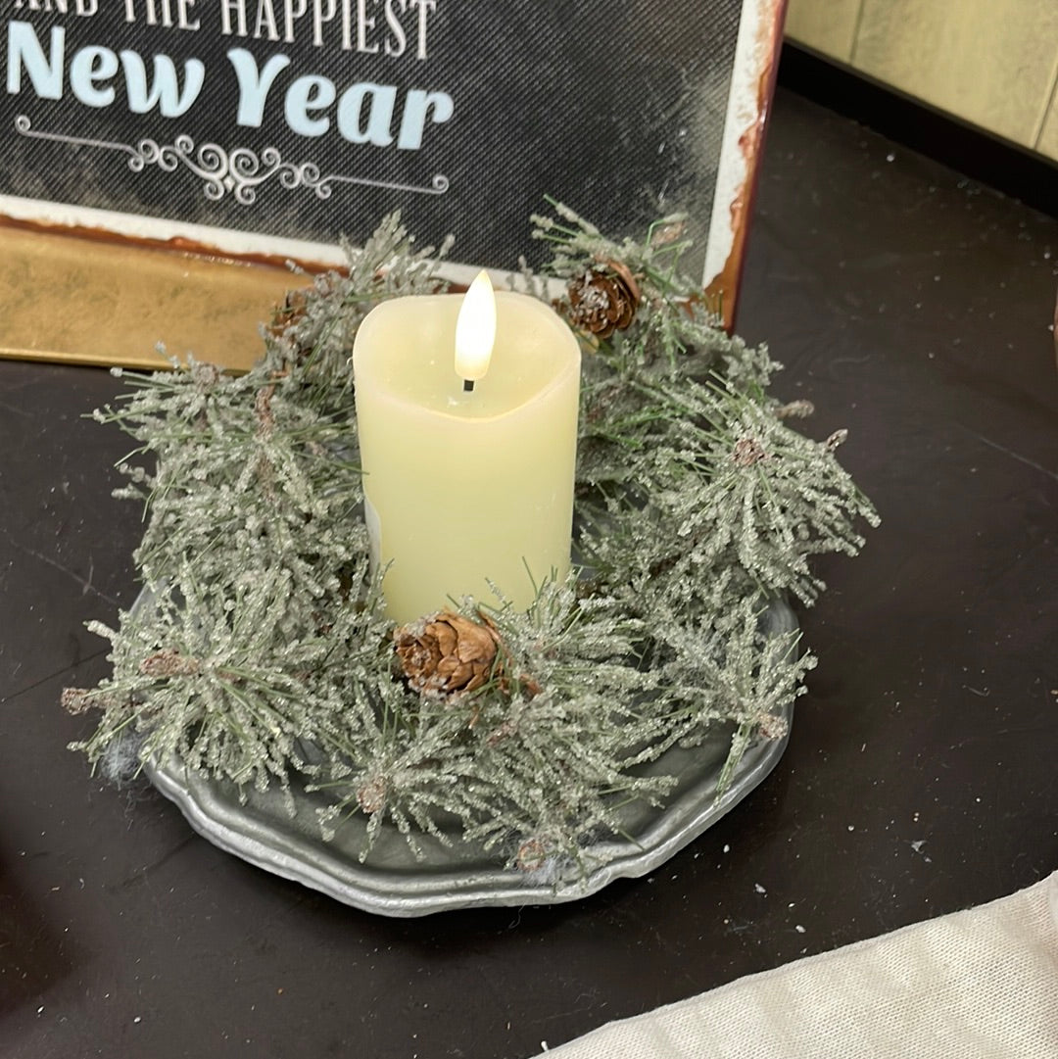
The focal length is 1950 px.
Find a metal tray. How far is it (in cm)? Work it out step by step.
Position in the image: (461, 862)
Endpoints: (197, 831), (764, 777)
Apparent size = √((764 - 197)² + (831 - 777)²) = 570 px
Actual size ≈ 18.4 cm
Distance = focal length × actual size / apparent size = 1950 × 18.4 / 570 = 62.9 cm
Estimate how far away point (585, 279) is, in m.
0.71
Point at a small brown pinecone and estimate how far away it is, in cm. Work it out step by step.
Position in the image: (446, 653)
Endpoints: (397, 652), (495, 653)
Apparent size = √((495 - 397)² + (653 - 652)²) = 98 px
Actual size ≈ 3.0 cm
Distance = focal length × actual size / apparent size = 1950 × 3.0 / 98 = 59.7 cm
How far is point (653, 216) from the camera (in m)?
0.83
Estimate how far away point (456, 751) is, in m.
0.62
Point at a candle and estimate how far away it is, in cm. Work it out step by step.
Position in the image: (467, 445)
Endpoints: (467, 594), (483, 273)
Apparent size = √((483 - 467)² + (594 - 273)²) = 321 px
Actual size ≈ 10.5 cm
Distance = focal length × actual size / apparent size = 1950 × 10.5 / 321 = 63.8 cm
